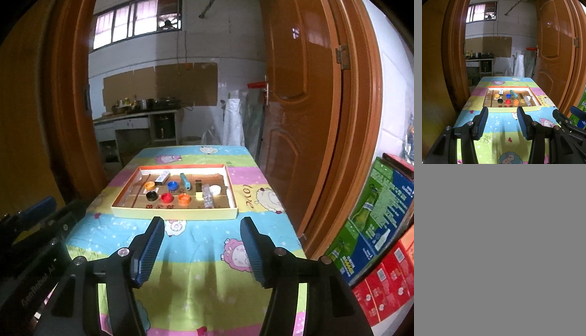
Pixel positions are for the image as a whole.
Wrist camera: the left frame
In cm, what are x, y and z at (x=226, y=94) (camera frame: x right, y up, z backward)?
(27.9, 106.0, -215.8)

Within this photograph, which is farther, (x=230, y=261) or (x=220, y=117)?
(x=220, y=117)

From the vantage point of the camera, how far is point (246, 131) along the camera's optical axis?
1862 millimetres

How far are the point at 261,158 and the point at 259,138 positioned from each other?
17.9 cm

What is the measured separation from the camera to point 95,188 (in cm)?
42.4

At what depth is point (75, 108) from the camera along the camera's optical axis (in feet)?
1.037

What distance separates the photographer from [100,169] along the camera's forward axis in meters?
0.453

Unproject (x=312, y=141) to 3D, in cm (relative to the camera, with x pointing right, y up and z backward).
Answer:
(44.9, 11.9, -58.5)

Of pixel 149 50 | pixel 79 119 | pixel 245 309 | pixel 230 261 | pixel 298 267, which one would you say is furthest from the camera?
pixel 149 50

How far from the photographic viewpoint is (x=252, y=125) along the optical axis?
179.7 centimetres

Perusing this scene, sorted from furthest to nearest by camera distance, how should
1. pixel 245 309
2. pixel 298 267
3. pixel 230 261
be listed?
pixel 230 261 → pixel 245 309 → pixel 298 267

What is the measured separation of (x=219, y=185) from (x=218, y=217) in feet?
0.449

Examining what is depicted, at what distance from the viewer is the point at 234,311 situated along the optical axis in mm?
164

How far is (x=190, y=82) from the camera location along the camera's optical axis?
2069 millimetres

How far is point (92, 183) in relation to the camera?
1.358 feet

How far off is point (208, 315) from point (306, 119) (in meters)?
0.776

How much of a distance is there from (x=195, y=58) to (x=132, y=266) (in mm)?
2453

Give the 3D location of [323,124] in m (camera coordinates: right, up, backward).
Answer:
(0.445, 0.172, -0.484)

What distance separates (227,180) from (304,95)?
0.558 meters

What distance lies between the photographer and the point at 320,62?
0.415 metres

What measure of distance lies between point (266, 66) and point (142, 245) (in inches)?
53.64

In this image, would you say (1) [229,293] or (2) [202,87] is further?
(2) [202,87]

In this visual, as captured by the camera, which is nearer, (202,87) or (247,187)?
(247,187)
